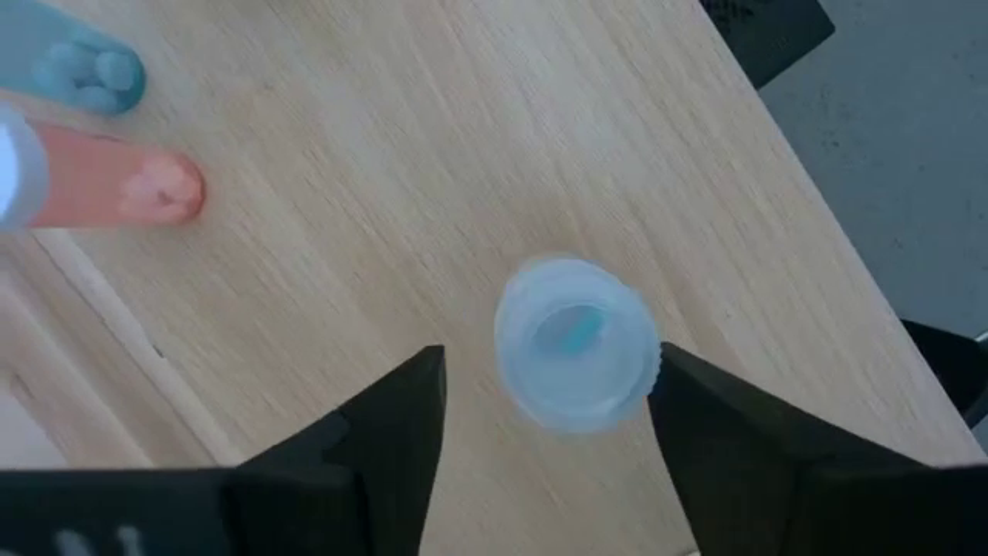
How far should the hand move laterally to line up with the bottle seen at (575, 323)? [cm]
0.3 to the right
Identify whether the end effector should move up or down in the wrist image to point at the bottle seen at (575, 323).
up
